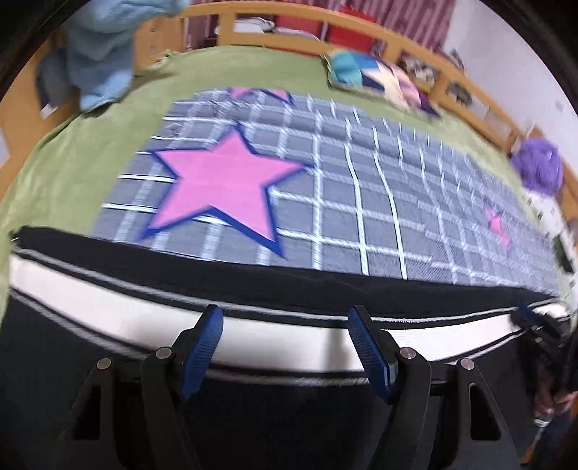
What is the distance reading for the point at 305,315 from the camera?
13.9 cm

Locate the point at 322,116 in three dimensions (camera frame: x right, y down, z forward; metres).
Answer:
(0.055, -0.205, 0.292)

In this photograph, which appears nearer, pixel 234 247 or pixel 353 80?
pixel 234 247

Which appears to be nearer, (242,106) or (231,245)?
(231,245)

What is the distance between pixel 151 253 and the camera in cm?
14.4

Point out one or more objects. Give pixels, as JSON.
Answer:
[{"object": "bed", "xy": [90, 152]}]

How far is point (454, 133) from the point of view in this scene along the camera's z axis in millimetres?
519

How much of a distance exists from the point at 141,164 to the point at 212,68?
19.24 inches

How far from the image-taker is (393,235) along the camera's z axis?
19.9 cm

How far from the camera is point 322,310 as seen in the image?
0.143 meters

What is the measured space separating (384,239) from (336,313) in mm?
95

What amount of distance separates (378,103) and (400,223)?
0.442m

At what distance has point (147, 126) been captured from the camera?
245 millimetres

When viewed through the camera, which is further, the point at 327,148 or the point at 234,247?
the point at 327,148

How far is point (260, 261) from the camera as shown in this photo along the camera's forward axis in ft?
0.537

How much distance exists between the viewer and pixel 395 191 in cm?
23.4

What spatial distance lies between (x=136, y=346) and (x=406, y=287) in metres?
0.205

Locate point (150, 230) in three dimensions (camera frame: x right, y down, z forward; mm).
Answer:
(-112, -18, 159)
